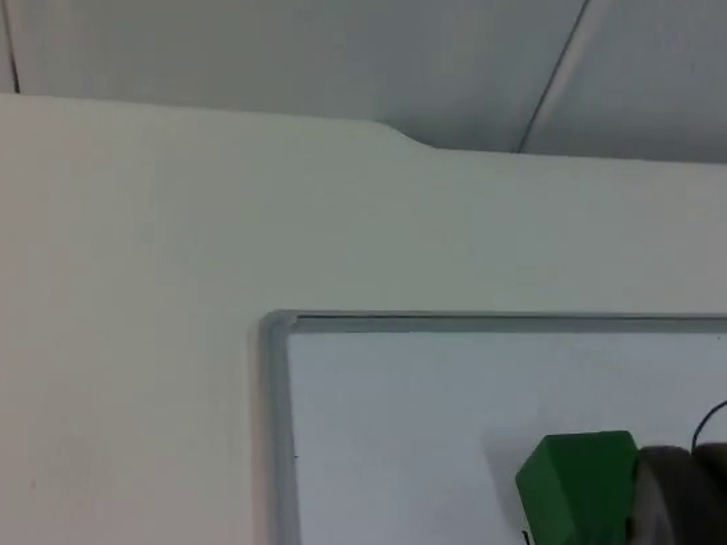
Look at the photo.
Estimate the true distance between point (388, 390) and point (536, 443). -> 3.7 inches
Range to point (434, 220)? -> 23.4 inches
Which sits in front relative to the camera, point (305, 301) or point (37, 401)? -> point (37, 401)
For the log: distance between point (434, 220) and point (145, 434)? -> 10.3 inches
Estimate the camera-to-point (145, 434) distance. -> 17.3 inches
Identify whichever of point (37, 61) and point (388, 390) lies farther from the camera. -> point (37, 61)
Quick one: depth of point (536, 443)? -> 18.9 inches
